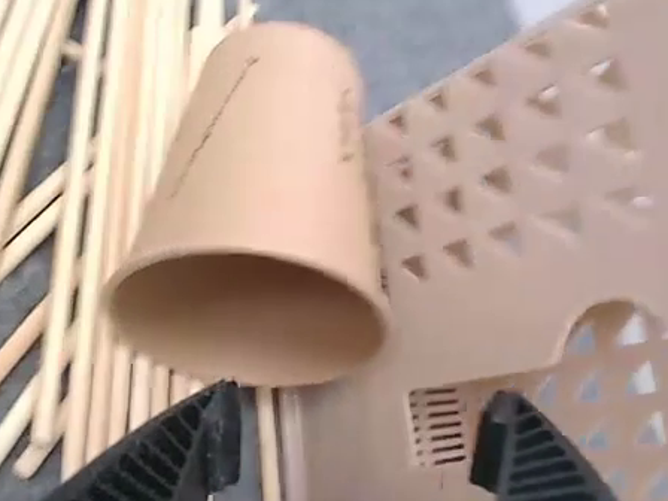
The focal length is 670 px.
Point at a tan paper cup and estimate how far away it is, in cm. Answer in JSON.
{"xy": [255, 208], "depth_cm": 15.1}
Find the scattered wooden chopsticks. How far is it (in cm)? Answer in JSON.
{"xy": [21, 179], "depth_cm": 18.7}
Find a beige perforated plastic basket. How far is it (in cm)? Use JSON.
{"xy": [573, 239], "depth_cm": 16.1}
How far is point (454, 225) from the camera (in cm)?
18.8
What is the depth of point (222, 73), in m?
0.193
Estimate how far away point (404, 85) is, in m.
0.333
